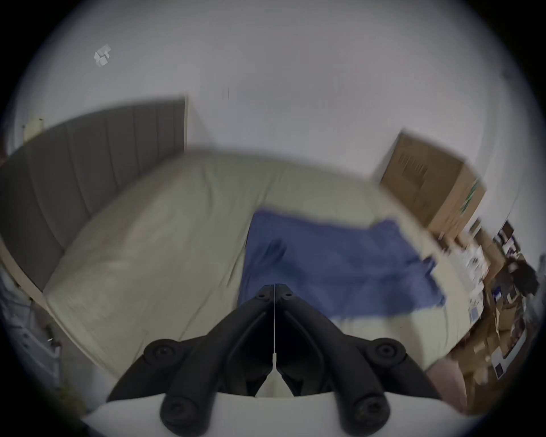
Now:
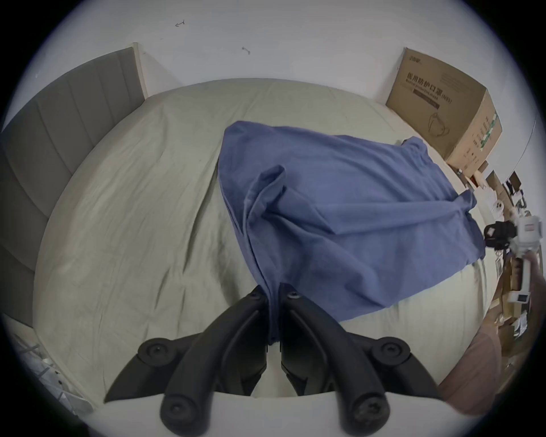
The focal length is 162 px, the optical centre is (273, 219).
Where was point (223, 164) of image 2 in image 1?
[251, 235]
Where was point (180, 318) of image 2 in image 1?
[220, 312]
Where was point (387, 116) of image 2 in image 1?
[374, 197]
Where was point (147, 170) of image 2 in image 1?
[199, 224]
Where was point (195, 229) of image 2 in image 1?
[234, 269]
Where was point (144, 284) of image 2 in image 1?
[198, 292]
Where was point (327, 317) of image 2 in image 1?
on the gripper
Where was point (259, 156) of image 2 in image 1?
[272, 234]
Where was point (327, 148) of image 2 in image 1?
[314, 232]
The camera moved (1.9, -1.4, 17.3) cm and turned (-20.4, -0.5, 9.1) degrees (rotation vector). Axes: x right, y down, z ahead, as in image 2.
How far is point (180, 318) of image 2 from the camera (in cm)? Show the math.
In image 1: (220, 312)
Lens distortion: too large to triangulate
Estimated depth ≈ 12.3 cm
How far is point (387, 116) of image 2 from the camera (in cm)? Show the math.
In image 1: (374, 197)
Lens distortion: too large to triangulate
Estimated depth ≈ 54.2 cm
